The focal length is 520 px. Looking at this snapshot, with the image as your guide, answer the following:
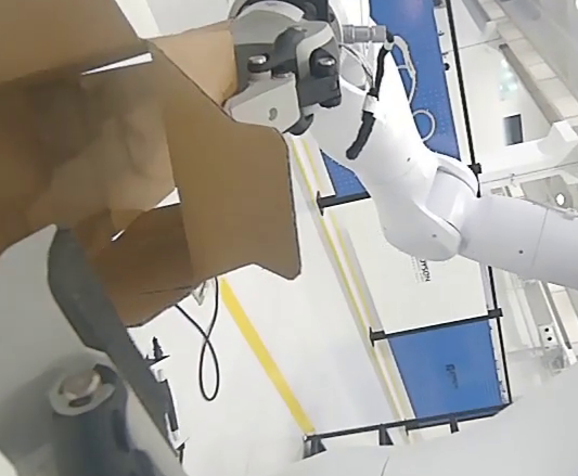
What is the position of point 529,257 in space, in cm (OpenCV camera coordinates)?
(27.7, 2.3, 56.5)

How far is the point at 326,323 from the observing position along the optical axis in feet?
10.748

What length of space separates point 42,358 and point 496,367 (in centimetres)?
389.0

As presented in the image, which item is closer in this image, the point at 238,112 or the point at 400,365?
the point at 238,112

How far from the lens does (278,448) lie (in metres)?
2.204

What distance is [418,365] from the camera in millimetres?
3713

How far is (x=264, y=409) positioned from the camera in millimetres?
2176

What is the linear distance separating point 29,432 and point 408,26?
3119 mm

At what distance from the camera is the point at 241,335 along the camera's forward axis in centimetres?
214.6

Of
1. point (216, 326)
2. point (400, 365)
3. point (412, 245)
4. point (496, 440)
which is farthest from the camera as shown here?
point (400, 365)

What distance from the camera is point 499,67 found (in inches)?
254.75

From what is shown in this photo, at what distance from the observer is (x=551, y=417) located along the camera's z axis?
1.321 feet

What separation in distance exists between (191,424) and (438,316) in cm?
253.4

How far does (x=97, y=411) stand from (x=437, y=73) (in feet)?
10.345

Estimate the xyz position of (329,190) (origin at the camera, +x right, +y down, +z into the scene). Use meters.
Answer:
(0.288, -0.340, 3.741)

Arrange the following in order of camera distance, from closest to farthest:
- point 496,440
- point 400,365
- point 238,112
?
1. point 238,112
2. point 496,440
3. point 400,365

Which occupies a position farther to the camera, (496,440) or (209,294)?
(209,294)

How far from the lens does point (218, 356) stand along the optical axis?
75.80 inches

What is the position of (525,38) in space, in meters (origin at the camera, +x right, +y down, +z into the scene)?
(3.192, -2.742, 6.632)

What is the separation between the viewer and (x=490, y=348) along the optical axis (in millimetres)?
3531

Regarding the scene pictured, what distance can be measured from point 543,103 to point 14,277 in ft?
23.469

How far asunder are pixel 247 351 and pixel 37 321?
6.970 feet

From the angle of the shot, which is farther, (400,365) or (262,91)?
(400,365)
